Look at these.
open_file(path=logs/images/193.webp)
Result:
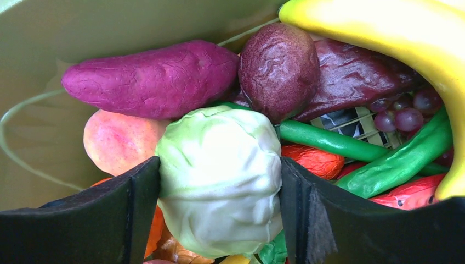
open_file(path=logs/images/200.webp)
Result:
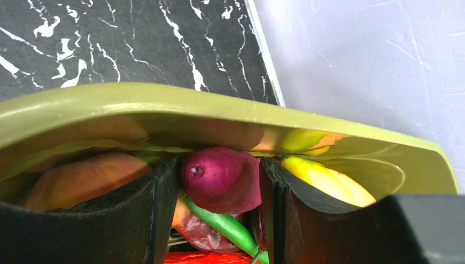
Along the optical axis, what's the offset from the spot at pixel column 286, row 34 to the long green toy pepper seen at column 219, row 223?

-14.6 centimeters

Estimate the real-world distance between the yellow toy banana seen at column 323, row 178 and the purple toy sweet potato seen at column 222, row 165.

12.4 centimeters

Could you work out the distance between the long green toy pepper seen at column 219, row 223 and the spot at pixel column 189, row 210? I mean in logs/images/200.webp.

2.7 centimeters

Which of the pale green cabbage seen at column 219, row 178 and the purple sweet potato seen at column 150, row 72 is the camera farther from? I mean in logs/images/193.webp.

The purple sweet potato

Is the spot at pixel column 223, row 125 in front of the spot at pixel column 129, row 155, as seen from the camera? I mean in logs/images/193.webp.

Yes

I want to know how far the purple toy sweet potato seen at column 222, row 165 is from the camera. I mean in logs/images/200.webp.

13.4 centimeters

